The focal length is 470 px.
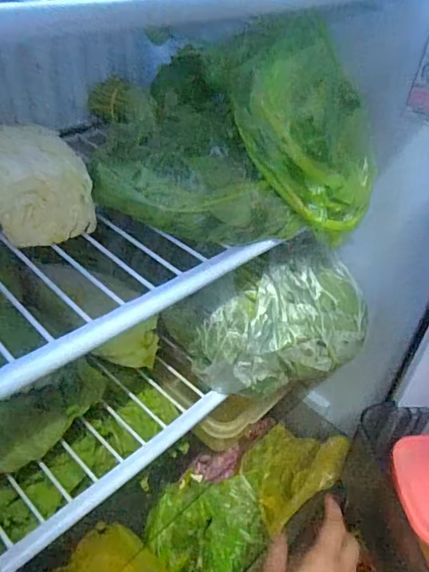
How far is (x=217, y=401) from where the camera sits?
456mm

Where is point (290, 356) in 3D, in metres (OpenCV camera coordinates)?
(0.071, 0.066, 0.435)

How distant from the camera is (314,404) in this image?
647mm

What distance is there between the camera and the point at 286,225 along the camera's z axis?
36.0 cm

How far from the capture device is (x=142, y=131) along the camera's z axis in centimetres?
45.6

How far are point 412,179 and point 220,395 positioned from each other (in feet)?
0.89

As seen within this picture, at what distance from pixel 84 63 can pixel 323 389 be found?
1.637 ft

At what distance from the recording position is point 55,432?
365 mm

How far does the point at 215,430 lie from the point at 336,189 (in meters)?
0.31

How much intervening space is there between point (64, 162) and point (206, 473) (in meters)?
0.47

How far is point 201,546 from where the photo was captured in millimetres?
536

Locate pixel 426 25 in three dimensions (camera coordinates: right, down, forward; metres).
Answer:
(0.166, -0.204, 0.363)

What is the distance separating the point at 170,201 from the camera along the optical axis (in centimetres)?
34.4

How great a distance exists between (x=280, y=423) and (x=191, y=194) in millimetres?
439

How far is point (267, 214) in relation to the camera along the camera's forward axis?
1.147 ft

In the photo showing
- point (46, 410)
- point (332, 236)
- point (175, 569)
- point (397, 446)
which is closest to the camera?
point (46, 410)

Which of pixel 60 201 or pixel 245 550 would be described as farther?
pixel 245 550

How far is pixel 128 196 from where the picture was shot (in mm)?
349

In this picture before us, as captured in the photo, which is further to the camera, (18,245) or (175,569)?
(175,569)

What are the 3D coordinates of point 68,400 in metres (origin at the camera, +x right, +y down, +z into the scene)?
(-0.112, 0.088, 0.359)

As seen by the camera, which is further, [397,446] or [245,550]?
[245,550]

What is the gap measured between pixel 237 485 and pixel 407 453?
24.8cm

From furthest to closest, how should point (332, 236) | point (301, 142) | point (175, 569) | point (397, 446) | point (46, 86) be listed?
point (175, 569) > point (46, 86) > point (397, 446) > point (332, 236) > point (301, 142)
